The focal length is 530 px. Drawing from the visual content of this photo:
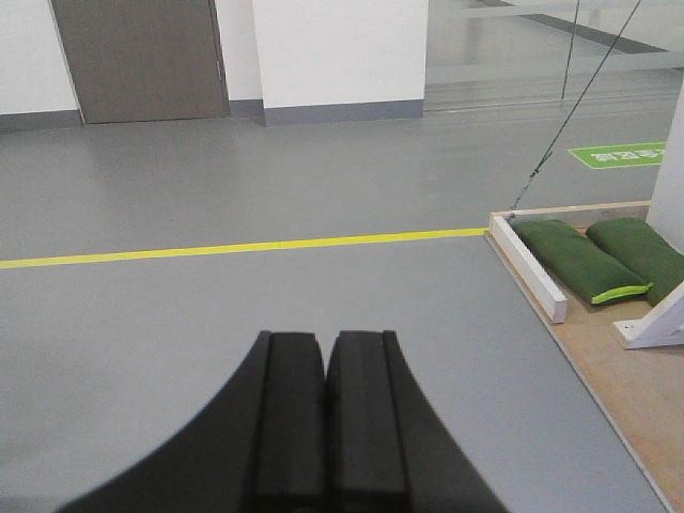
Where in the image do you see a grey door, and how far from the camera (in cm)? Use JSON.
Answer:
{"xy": [140, 59], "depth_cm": 317.3}

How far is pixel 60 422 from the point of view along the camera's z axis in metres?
1.250

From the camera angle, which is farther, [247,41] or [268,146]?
[247,41]

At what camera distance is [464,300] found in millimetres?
1582

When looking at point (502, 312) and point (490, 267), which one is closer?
point (502, 312)

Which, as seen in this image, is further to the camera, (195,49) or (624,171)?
(195,49)

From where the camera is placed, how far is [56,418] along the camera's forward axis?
1.265 metres

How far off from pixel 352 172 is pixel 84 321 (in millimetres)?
1338

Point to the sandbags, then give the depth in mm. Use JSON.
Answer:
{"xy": [583, 262], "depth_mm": 1549}

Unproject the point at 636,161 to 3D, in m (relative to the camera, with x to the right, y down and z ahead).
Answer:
(1.404, -0.320, 2.439)

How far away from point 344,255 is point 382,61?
5.267ft

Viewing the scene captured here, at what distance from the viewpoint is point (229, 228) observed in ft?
6.740

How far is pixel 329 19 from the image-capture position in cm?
290.5

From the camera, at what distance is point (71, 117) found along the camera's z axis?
3.302 meters

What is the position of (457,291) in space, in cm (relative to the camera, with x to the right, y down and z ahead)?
(39.3, 18.2, 162.3)

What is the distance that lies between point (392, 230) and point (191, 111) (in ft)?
6.227

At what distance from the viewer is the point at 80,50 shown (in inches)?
123.23

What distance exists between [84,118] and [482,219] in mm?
2564

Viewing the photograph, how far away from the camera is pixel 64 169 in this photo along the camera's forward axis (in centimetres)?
270.6
